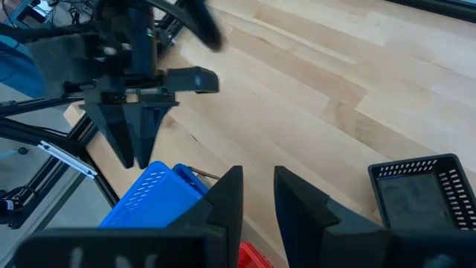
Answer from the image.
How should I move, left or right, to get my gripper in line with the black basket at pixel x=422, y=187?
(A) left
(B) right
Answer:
B
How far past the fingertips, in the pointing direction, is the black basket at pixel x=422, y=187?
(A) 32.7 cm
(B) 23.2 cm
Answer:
B
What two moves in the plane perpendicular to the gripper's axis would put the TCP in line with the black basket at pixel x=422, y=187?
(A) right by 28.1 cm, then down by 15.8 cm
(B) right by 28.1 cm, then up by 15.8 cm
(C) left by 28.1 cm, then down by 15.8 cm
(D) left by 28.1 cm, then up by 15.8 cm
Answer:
A
